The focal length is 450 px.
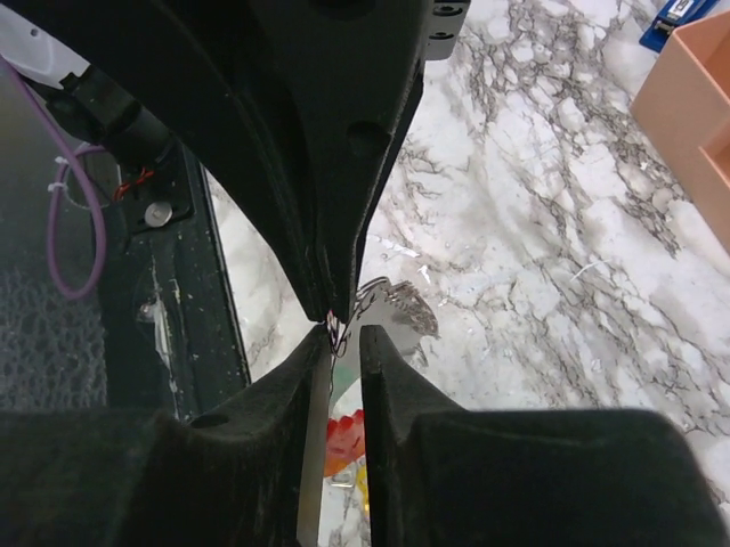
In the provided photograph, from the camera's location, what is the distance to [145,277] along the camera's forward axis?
440mm

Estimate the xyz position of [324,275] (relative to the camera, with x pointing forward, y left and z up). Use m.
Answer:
(0.122, 0.012, 0.000)

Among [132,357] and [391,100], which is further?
[132,357]

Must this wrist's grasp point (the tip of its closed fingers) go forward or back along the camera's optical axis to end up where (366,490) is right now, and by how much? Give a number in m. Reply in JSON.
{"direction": "forward", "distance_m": 0.197}

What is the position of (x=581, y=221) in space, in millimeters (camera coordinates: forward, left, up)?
(396, -190, 48)

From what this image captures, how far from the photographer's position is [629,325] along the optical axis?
361mm

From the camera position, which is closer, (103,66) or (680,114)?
(103,66)

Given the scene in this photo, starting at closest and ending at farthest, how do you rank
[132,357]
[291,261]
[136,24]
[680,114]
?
1. [136,24]
2. [291,261]
3. [680,114]
4. [132,357]

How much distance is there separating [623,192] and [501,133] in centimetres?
12.4

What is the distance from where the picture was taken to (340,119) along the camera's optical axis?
7.3 cm

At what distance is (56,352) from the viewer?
0.427m

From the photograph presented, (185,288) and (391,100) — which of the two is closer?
(391,100)

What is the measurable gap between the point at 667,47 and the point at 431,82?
0.210 meters

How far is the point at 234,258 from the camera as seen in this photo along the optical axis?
17.16 inches

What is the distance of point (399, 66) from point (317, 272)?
69 mm

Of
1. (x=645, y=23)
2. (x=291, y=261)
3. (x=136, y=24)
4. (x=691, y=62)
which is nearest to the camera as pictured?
(x=136, y=24)

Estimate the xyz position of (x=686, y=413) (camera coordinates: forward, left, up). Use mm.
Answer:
(333, -239, -103)

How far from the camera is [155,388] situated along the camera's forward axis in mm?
400

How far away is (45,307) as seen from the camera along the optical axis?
1.464ft

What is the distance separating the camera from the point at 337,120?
0.074 m

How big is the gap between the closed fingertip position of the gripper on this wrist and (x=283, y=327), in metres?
0.265

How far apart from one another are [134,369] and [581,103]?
496 mm

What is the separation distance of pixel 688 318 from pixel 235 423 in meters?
0.398

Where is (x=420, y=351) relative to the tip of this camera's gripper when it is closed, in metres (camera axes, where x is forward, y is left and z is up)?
(0.229, -0.051, -0.046)

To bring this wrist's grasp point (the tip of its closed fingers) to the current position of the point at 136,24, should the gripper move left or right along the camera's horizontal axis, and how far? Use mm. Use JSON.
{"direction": "left", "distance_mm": 22}

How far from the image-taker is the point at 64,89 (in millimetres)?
352
